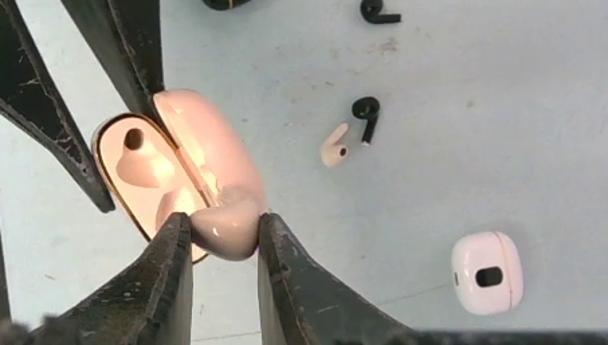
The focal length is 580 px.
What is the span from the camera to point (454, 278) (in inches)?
16.22

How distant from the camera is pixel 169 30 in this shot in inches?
14.20

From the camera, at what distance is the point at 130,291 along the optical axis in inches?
3.55

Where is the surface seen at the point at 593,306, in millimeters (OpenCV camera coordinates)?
(205, 96, 444)

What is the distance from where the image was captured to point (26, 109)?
0.15 metres

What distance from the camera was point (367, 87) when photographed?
0.40m

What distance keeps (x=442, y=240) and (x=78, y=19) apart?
0.30m

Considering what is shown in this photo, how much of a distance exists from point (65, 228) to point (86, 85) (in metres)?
0.09

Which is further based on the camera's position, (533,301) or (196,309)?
(533,301)

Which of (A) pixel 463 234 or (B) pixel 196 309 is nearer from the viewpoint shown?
(B) pixel 196 309

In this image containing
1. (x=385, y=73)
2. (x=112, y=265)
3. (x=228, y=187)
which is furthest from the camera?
(x=385, y=73)

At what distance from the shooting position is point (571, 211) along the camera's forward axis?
442 millimetres

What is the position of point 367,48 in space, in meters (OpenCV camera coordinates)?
(0.041, -0.084, 0.400)

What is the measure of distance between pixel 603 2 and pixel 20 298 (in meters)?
0.46

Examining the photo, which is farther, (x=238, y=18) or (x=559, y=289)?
(x=559, y=289)

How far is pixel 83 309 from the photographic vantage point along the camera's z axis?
0.276 ft

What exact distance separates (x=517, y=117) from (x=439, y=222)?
9.6 centimetres

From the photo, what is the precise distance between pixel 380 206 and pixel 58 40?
9.24 inches

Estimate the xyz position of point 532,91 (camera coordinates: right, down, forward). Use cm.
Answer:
(16.1, -5.8, 43.5)

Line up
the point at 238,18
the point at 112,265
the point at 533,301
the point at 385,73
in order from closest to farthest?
the point at 112,265
the point at 238,18
the point at 385,73
the point at 533,301

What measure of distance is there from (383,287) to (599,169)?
0.19 m

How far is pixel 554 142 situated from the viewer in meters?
0.44

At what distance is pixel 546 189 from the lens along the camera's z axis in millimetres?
436
